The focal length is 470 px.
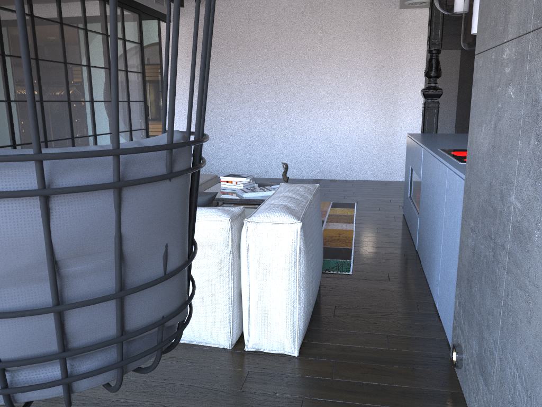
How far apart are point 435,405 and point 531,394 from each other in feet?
2.44

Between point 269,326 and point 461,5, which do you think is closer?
point 269,326

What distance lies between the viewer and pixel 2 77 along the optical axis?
3.92 meters

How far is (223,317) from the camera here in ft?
7.33

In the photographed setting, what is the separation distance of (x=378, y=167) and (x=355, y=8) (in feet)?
7.51

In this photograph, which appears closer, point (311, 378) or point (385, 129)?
point (311, 378)

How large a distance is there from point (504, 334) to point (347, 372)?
33.0 inches

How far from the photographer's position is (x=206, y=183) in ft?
16.7

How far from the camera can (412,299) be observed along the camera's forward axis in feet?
9.25

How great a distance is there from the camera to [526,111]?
1.27 meters

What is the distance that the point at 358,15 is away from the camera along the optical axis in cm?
665

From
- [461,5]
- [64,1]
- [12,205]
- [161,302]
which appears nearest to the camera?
[12,205]

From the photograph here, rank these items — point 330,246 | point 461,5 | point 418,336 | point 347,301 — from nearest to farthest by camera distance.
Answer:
point 418,336, point 347,301, point 461,5, point 330,246

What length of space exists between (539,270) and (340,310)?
1616 mm

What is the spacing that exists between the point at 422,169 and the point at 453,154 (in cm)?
70

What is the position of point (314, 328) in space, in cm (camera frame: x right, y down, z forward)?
(23, 64, 247)

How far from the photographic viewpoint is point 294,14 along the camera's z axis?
682 centimetres

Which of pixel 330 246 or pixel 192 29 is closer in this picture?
pixel 330 246

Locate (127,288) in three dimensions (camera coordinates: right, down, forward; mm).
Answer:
(-278, 159, 909)

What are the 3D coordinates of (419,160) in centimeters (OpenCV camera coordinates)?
(117, -36, 371)

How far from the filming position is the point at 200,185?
16.1 feet

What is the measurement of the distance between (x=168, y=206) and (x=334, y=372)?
1.44 m

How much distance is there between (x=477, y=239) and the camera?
1.76m
